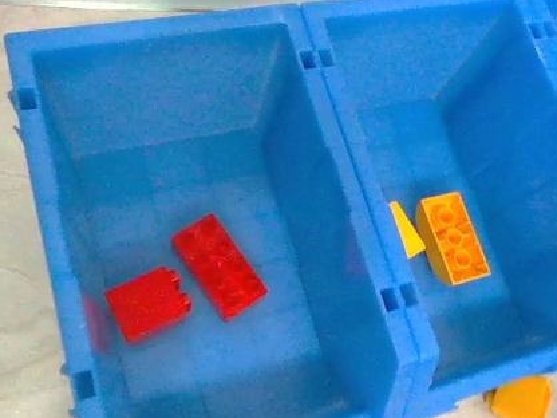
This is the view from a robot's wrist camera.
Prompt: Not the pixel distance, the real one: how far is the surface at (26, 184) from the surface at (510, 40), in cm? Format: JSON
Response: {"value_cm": 32.9}

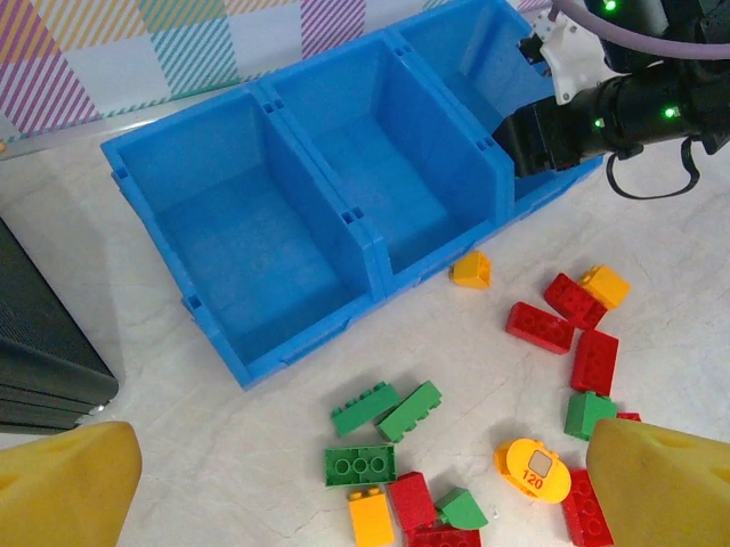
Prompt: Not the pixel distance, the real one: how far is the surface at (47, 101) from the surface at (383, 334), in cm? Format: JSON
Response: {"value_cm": 45.5}

